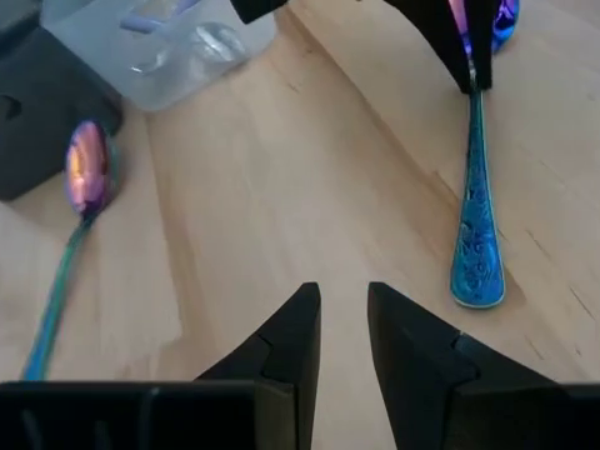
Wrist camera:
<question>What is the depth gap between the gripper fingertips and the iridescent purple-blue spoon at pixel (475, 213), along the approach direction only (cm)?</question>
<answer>6.9 cm</answer>
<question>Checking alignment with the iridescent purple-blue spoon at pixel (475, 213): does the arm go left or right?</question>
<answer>Right</answer>
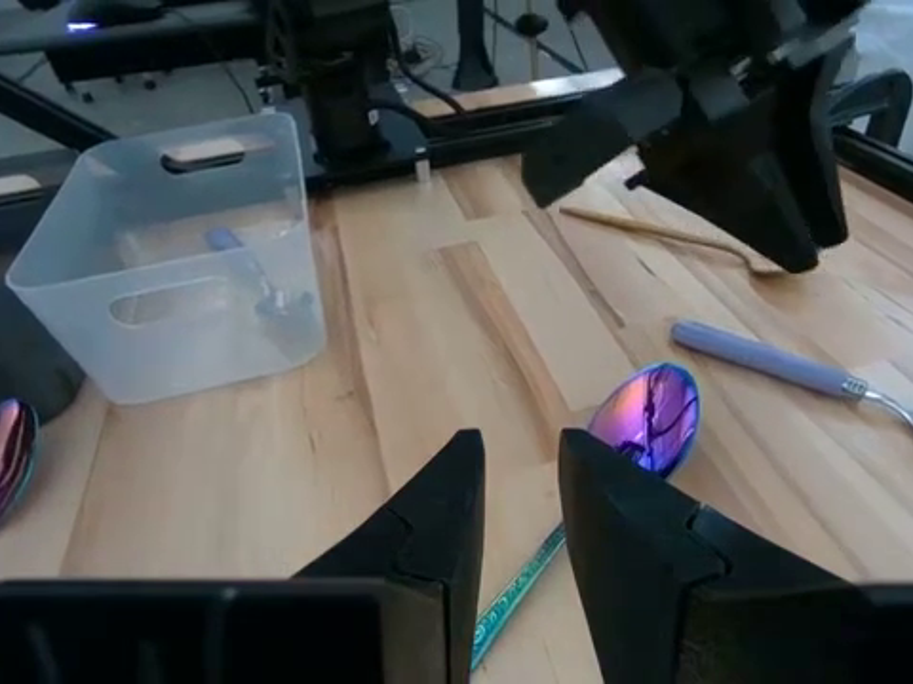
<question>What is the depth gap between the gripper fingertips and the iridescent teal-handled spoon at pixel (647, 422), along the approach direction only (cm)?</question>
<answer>13.4 cm</answer>
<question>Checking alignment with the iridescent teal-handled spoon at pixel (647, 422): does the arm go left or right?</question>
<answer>Right</answer>
